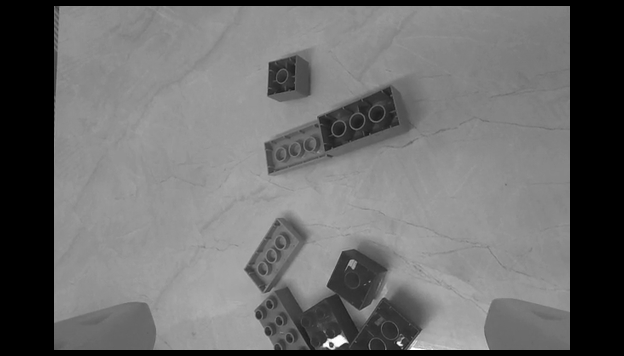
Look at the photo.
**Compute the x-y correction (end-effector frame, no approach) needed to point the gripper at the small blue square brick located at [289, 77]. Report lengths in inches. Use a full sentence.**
Getting the TCP in line with the small blue square brick located at [289, 77] takes 0.9 inches to the left and 1.3 inches up.

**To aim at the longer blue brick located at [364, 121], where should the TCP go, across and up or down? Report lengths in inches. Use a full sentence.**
Aligning the claw with the longer blue brick located at [364, 121] in the end effector's frame takes 1.4 inches to the right and 0.4 inches up.

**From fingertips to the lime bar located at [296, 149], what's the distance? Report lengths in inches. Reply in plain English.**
Distance from the fingertips to the lime bar located at [296, 149]: 8.5 inches.

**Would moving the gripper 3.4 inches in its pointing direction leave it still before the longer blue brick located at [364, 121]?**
yes

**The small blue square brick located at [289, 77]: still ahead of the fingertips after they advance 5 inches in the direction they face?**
yes

